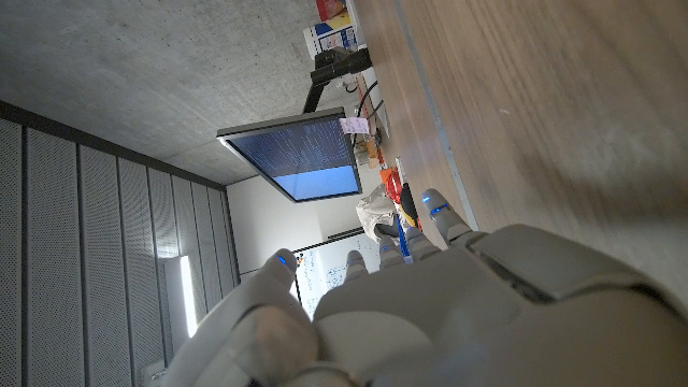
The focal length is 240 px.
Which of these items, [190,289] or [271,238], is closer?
[190,289]

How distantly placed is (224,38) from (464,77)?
1.24m

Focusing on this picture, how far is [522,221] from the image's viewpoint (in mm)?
152

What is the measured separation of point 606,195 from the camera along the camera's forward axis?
9.4 centimetres

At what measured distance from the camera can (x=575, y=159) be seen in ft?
0.34

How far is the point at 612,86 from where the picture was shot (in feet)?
0.27

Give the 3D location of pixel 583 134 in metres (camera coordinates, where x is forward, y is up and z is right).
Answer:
(0.098, 0.027, 0.098)

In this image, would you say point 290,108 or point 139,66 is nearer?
point 139,66

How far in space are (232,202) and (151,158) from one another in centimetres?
85.6

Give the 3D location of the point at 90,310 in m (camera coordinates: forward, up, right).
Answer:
(1.177, -0.475, -1.256)

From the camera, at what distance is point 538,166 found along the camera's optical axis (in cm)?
12.7

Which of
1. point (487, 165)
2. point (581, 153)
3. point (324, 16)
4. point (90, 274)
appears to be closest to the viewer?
point (581, 153)

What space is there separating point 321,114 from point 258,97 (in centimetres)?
102.3

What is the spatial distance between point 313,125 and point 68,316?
4.669ft

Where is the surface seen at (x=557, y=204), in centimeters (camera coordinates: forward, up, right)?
(12.1, 0.0, 10.8)

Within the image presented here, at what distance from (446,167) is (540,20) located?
16.3 centimetres

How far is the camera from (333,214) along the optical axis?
2.37 metres

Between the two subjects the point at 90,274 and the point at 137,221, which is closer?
the point at 90,274

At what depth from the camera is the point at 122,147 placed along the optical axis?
1551 mm

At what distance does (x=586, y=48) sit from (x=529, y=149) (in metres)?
0.05

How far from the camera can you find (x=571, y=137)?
0.10 meters

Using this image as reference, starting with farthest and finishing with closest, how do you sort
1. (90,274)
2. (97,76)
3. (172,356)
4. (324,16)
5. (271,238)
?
(271,238) > (172,356) > (90,274) > (97,76) > (324,16)

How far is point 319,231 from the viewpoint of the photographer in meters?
2.36
